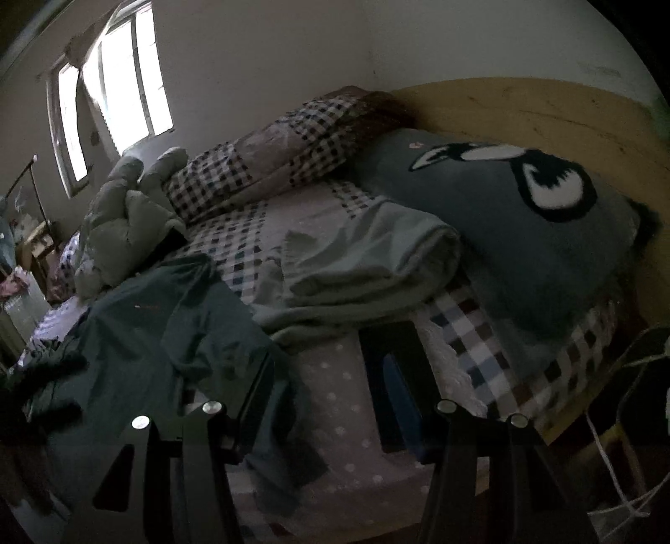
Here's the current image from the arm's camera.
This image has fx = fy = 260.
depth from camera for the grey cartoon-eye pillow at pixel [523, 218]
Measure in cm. Around 23.8 centimeters.
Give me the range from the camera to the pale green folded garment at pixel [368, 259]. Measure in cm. About 35.9 centimeters from the camera.
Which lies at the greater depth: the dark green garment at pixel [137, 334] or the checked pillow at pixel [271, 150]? The farther one is the checked pillow.
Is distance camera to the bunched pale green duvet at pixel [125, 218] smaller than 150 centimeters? Yes
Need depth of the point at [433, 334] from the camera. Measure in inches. Roughly 12.2 inches.
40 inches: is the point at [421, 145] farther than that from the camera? No
